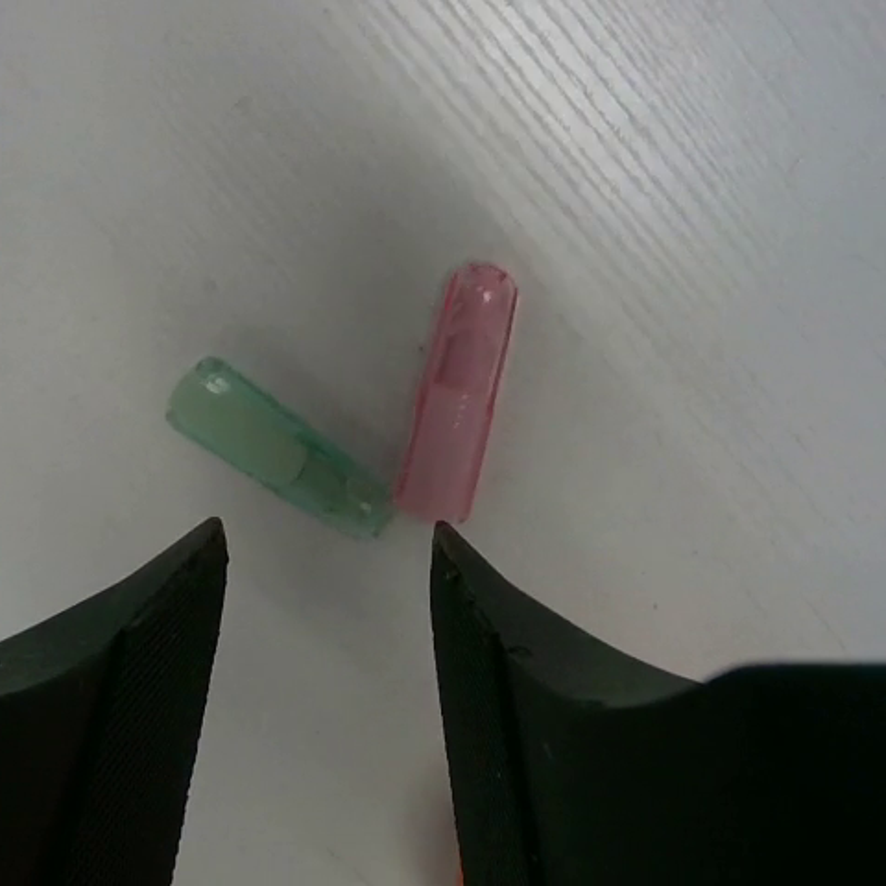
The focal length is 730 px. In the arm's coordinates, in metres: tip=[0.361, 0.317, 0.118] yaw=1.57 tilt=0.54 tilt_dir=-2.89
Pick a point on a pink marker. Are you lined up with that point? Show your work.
Pink marker: pixel (464, 364)
Where the gripper would land: (382, 398)
Offset right in the image ≈ 0.026 m
Offset up in the image ≈ 0.015 m
Image right, in the arm's axes = (cos(yaw), sin(yaw)) = (cos(1.57), sin(1.57)) = (0.001, 1.000)
Image up, in the arm's axes = (-sin(yaw), cos(yaw)) = (-1.000, 0.001)
Move = offset right * image right + offset up * image up = 0.026 * (0.001, 1.000) + 0.015 * (-1.000, 0.001) = (-0.015, 0.026) m
Goal = tip + move = (0.361, 0.317) + (-0.015, 0.026) = (0.346, 0.343) m
Length of the move = sqrt((-0.015)^2 + 0.026^2) = 0.030 m
Lined up (within 0.02 m)? 0.030 >= 0.02, so no
